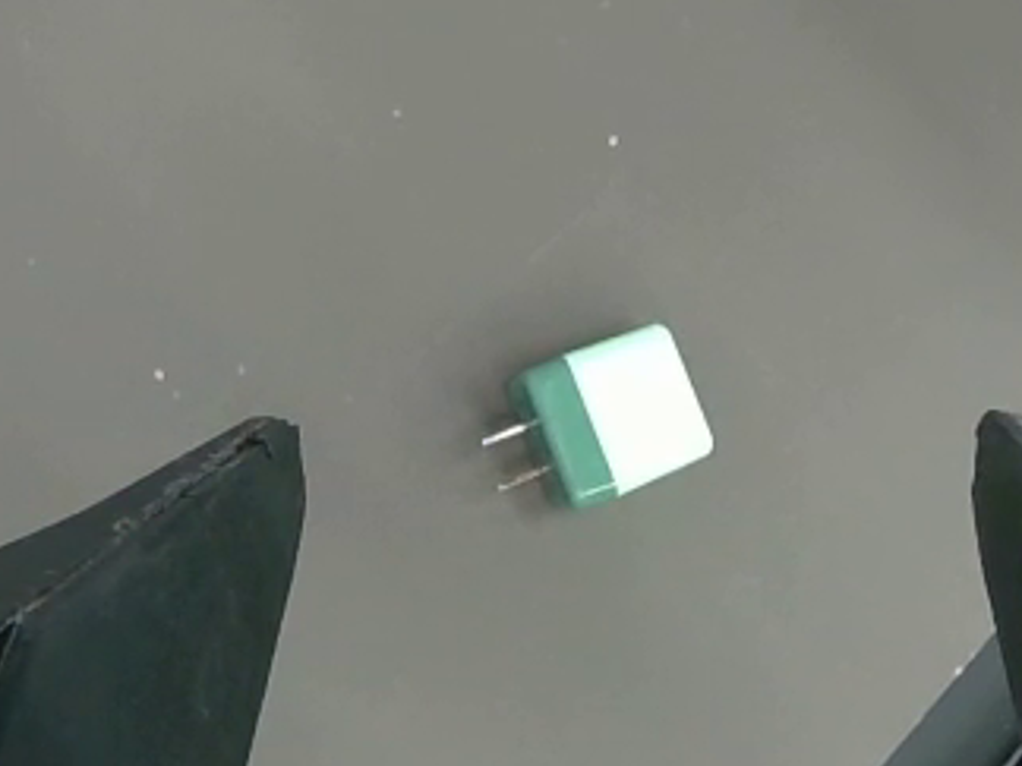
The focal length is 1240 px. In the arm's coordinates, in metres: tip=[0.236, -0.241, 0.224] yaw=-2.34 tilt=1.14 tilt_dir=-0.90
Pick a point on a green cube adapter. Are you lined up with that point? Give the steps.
Green cube adapter: at (613, 420)
Where the gripper would land if lowered straight down: (446, 537)
Offset right in the image ≈ 0.042 m
Offset up in the image ≈ 0.030 m
Image right, in the arm's axes = (cos(yaw), sin(yaw)) = (cos(-2.34), sin(-2.34)) = (-0.696, -0.718)
Image up, in the arm's axes = (-sin(yaw), cos(yaw)) = (0.718, -0.696)
Move = offset right * image right + offset up * image up = 0.042 * (-0.696, -0.718) + 0.030 * (0.718, -0.696) = (-0.008, -0.051) m
New position = tip + move = (0.236, -0.241) + (-0.008, -0.051) = (0.228, -0.292) m
Length of the move = sqrt((-0.008)^2 + (-0.051)^2) = 0.052 m
Lined up (within 0.02 m)? 0.052 >= 0.02, so no
